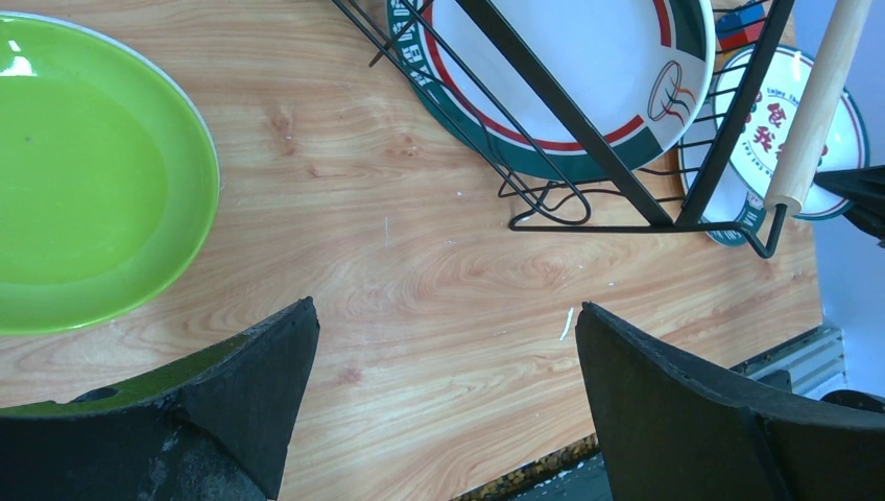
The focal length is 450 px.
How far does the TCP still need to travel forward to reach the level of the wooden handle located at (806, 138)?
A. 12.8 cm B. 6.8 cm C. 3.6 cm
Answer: A
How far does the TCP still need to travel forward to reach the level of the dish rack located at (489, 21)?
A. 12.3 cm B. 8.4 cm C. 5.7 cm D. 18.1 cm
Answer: A
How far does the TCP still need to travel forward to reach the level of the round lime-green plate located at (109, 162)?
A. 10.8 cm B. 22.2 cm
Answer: A
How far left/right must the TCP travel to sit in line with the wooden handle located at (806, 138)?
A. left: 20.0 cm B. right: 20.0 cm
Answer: B
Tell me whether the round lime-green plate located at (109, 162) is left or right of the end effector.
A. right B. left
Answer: B
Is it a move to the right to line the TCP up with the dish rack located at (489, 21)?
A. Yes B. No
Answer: A
